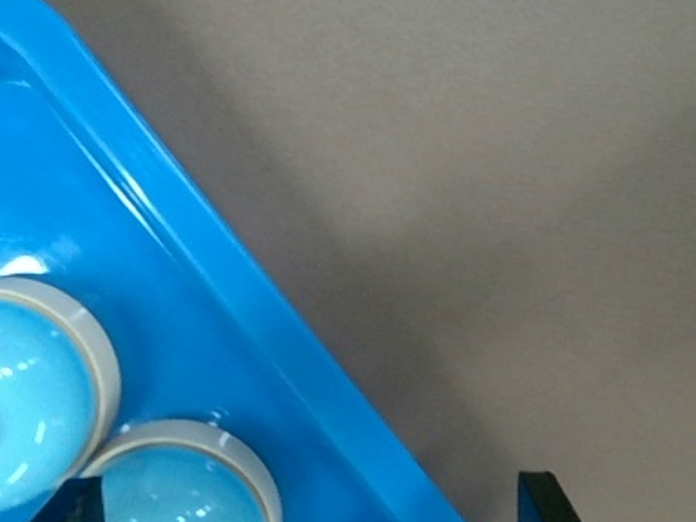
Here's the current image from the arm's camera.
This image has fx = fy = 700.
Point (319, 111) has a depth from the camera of 20 centimetres.
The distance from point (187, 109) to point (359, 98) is 5 centimetres.
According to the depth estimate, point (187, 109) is 20 centimetres from the camera.
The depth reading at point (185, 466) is 20 centimetres.
